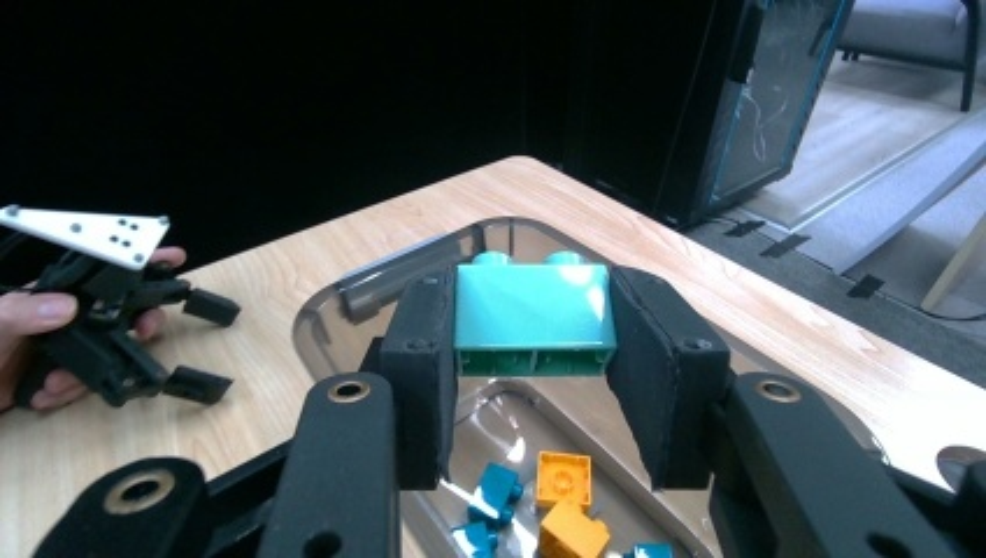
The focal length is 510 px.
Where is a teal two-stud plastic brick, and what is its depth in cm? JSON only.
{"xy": [531, 315], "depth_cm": 10.1}
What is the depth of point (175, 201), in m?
0.919
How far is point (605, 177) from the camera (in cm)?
164.9
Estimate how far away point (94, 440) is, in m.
0.349
